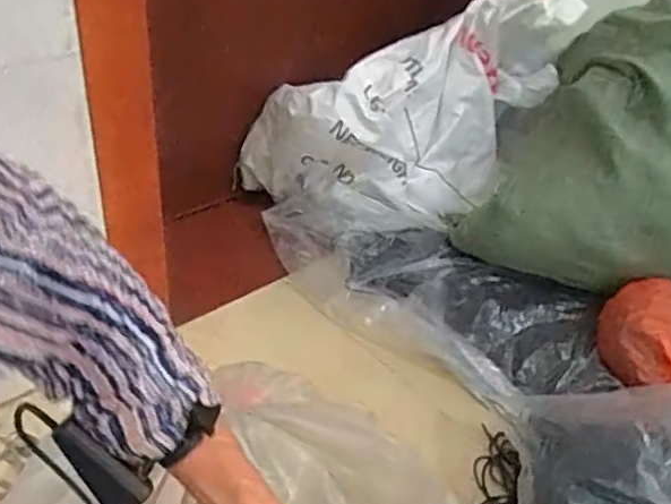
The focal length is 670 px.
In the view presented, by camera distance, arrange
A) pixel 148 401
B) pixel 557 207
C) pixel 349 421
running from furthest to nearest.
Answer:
pixel 557 207
pixel 349 421
pixel 148 401

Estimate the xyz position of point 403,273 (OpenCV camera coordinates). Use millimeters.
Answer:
(115, 38, 1147)

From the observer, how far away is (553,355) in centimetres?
100.0

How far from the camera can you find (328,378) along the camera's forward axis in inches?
41.99

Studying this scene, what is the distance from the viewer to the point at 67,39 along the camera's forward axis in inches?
27.43

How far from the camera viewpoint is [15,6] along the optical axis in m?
0.674

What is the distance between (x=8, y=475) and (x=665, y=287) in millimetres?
948

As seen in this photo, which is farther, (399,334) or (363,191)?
(363,191)

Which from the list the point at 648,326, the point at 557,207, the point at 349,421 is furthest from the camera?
the point at 557,207

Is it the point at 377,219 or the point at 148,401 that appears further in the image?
the point at 377,219

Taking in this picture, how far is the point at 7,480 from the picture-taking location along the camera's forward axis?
80.5 cm

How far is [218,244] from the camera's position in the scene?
1243 mm

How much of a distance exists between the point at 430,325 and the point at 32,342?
799 mm

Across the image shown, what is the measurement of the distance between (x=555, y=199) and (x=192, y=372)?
827 millimetres

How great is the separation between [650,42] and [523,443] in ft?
2.101

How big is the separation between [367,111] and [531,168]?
0.293m

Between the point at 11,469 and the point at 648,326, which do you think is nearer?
the point at 11,469

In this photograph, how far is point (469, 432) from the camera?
0.962 meters

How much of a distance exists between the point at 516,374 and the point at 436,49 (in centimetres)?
54.8

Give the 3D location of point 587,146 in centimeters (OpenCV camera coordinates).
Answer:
(38.7, -16.0, 105.0)

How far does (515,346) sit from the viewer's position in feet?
3.391

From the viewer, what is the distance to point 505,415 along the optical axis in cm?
94.4

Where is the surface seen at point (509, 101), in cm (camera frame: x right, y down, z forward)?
(31.8, -27.2, 125.7)
